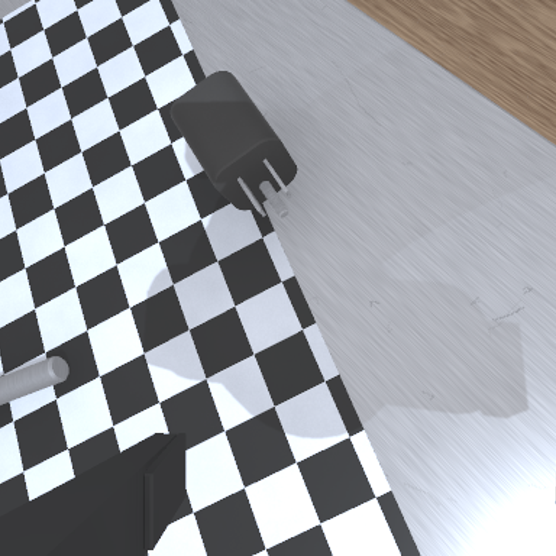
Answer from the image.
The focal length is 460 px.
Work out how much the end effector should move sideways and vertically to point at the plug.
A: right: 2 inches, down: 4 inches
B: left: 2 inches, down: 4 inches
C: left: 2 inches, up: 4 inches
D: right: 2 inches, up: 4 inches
C
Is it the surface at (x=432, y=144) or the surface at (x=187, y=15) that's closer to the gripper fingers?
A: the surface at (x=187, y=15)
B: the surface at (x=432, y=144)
B
